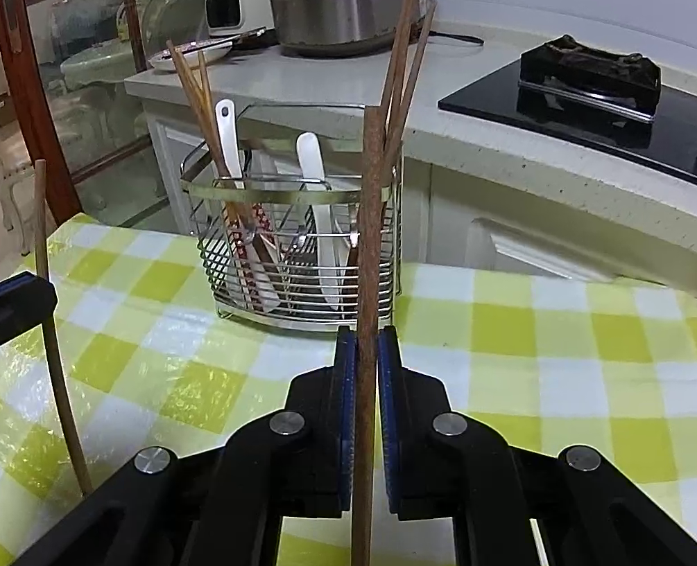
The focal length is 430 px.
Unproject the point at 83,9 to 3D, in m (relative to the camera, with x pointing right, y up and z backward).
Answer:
(-0.670, 0.650, -0.743)

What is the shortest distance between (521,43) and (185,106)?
0.728m

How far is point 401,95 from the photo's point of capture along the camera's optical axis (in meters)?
0.276

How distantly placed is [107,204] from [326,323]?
103.2 cm

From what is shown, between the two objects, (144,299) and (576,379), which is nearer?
(576,379)

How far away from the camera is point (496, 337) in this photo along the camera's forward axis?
13.35 inches

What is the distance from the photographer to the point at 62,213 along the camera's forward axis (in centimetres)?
92.7

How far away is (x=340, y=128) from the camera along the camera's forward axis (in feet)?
1.647

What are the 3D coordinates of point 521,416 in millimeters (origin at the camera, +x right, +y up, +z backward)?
(123, -99, -281)

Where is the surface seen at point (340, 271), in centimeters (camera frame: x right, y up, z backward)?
(-0.6, 0.8, -31.5)

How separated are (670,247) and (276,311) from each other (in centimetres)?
38.0

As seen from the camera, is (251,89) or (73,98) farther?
(73,98)

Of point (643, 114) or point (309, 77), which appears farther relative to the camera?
point (309, 77)

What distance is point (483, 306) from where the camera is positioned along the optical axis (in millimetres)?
365

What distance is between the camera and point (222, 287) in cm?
34.4

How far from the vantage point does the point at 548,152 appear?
1.255ft

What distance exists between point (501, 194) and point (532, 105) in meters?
0.140

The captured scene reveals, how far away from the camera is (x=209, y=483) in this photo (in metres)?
0.071

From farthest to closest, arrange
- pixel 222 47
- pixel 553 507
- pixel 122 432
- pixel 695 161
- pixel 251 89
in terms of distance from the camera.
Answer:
pixel 222 47
pixel 251 89
pixel 695 161
pixel 122 432
pixel 553 507

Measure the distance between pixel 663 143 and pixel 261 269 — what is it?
0.467 meters

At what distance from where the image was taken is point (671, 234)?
0.313 metres

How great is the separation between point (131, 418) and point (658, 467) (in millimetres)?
396

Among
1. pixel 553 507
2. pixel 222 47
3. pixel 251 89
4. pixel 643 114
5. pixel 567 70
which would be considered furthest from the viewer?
pixel 222 47
